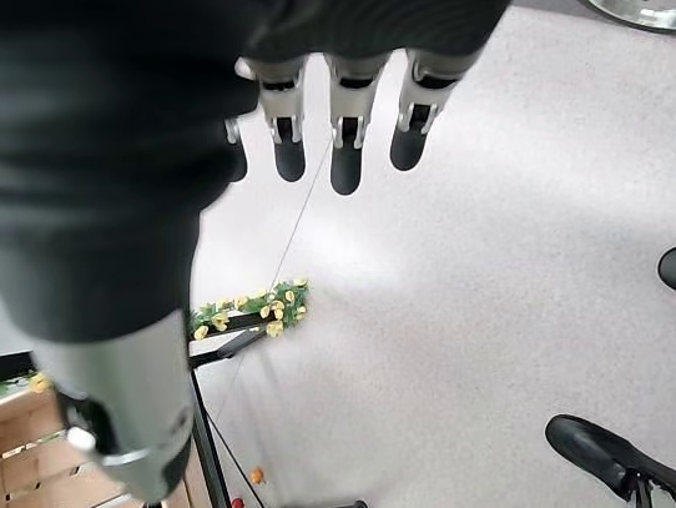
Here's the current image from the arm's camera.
Checking: how far is the point at column 440, row 467 from my camera right now, in centimetres?
Answer: Around 70.3 centimeters.
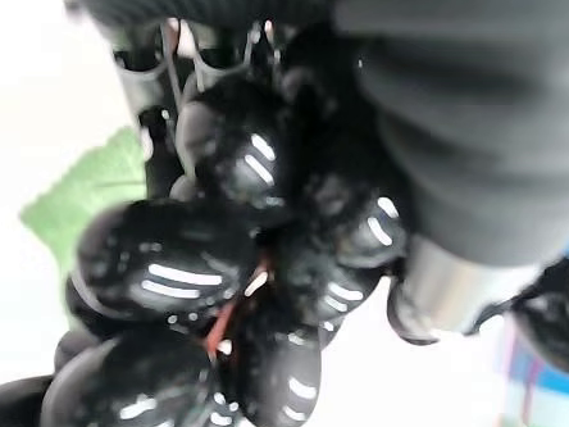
Checking: how far is the point at column 329, row 203 from my camera right now, in centimetres?
Answer: Around 7.5 centimeters.
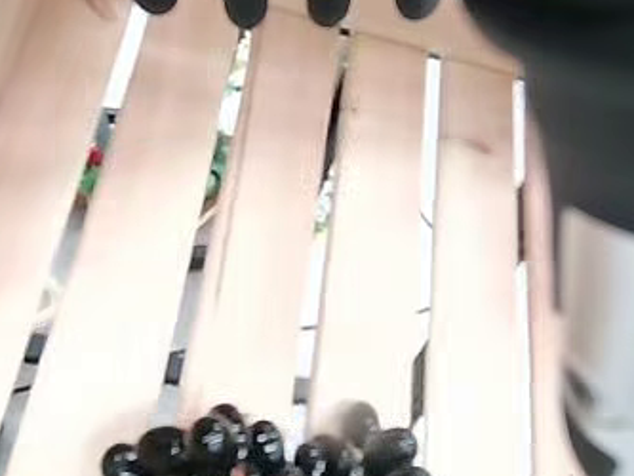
Checking: how far is the point at column 509, row 454 from my camera right now, in centimetres?
Answer: Around 32.9 centimeters.
